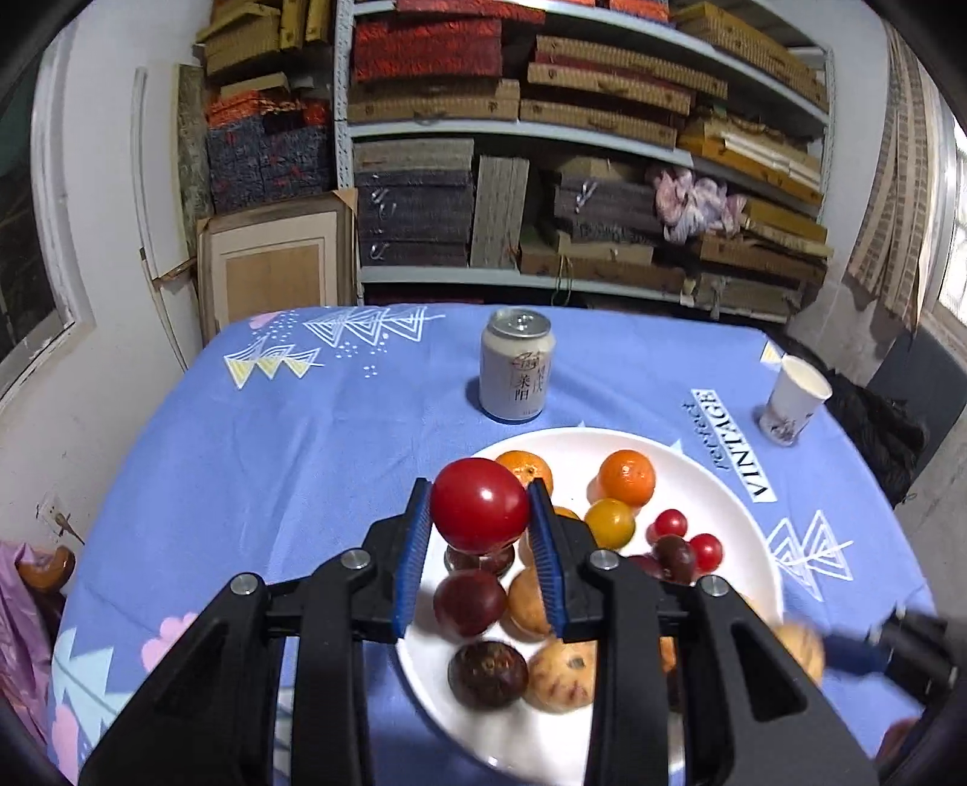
In the picture, is moving to the white oval plate located at (720, 514) from the centre a move away from or towards the right edge? Towards
If y grows downward from the top of the photo, does the small red tomato located at (706, 547) have a smaller y than the paper cup? No
If the paper cup were knocked straight sideways toward the closer of the photo's left and right edges, which edge would it head for, left or right? Right
